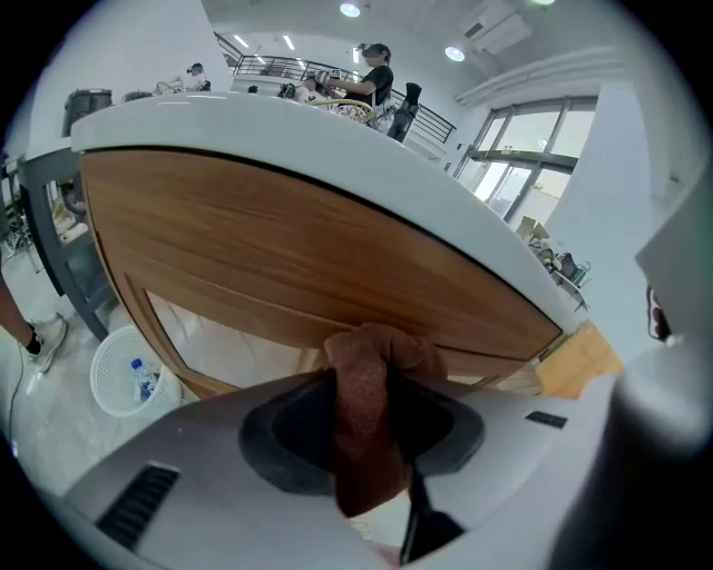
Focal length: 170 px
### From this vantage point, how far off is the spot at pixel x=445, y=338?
~11.9 cm

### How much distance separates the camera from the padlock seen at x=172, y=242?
I can't see the padlock here.

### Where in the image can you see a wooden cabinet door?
x=291, y=257

